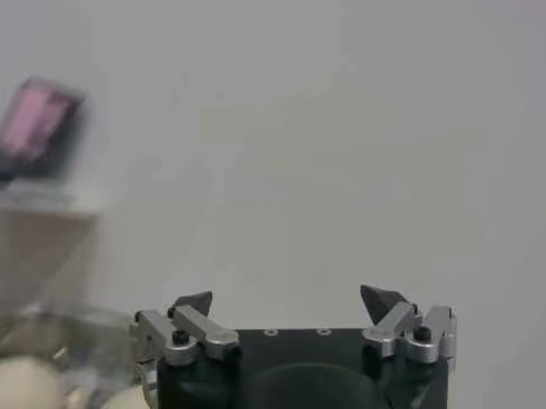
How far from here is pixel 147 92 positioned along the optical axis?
74.6cm

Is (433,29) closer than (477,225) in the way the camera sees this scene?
No

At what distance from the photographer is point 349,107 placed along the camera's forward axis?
0.539 metres

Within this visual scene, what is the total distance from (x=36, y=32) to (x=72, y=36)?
0.106 meters

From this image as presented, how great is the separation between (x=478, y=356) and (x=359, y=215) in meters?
0.218

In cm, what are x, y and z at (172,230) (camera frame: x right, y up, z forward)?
(-18.9, -5.0, 69.6)

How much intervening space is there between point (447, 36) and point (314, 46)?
19.6 cm

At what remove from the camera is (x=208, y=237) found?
0.651 meters

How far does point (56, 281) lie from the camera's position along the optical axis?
832 millimetres

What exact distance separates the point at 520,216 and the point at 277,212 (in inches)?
12.77

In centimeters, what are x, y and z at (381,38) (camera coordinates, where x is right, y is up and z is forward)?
(15.7, 23.9, 53.2)

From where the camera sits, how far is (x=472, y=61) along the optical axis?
468 mm

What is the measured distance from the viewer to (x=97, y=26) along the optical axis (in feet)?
2.641

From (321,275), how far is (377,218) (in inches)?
4.47

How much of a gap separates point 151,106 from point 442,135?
1.792 feet

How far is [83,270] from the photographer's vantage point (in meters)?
0.804

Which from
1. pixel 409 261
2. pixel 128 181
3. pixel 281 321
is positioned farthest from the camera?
pixel 128 181

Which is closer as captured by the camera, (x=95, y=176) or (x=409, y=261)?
(x=409, y=261)

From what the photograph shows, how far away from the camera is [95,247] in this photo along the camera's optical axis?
2.614ft

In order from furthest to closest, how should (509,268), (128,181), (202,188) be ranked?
(128,181)
(202,188)
(509,268)

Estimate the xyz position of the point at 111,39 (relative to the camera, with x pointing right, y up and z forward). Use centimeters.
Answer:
(-34.6, 35.3, 78.9)

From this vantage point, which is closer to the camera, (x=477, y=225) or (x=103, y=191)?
(x=477, y=225)

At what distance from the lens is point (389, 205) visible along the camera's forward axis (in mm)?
491
